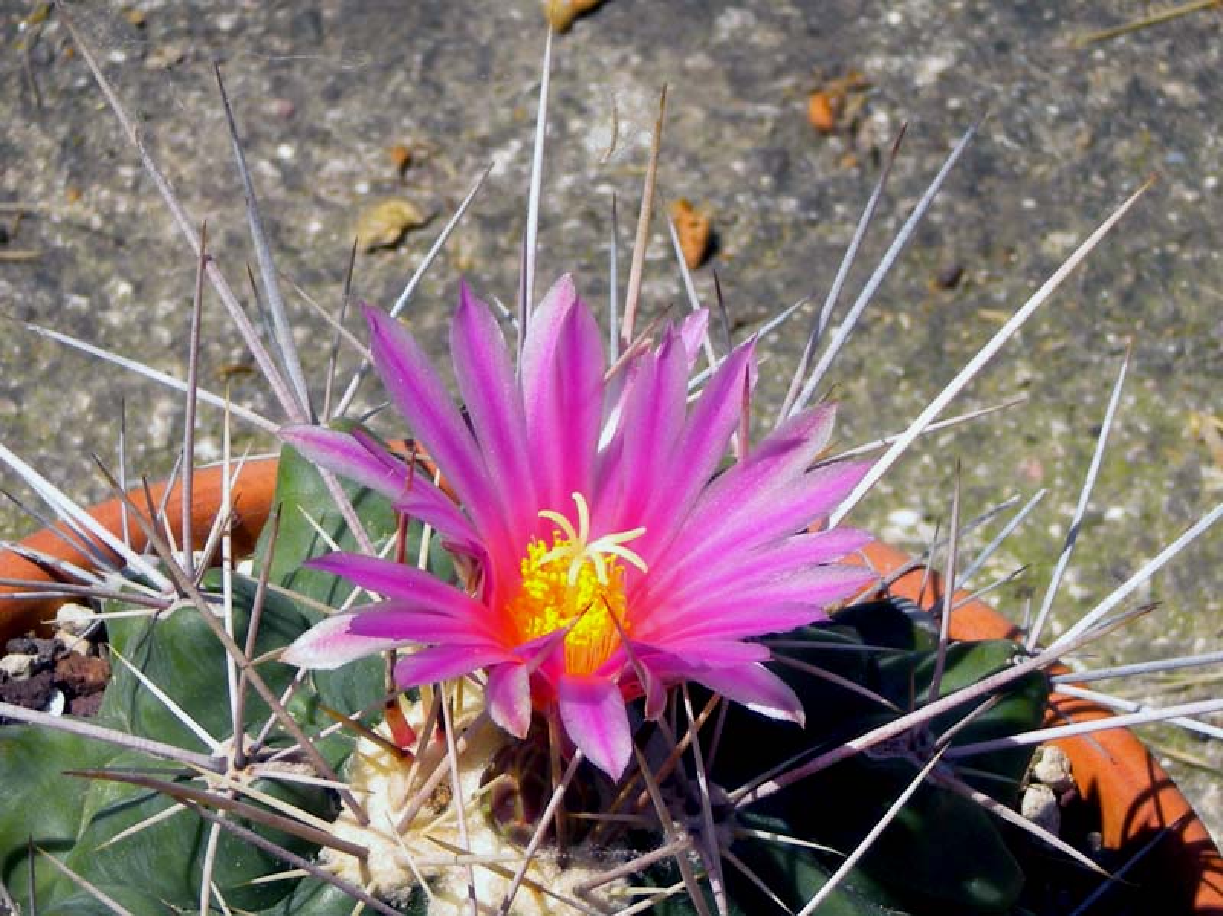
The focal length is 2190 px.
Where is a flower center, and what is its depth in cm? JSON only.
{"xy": [575, 589], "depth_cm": 25.4}
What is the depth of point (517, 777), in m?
0.246
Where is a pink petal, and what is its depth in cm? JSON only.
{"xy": [493, 406], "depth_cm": 24.3}
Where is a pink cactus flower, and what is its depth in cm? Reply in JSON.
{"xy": [589, 525], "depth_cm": 25.5}
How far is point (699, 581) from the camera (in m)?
0.244
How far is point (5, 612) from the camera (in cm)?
35.0
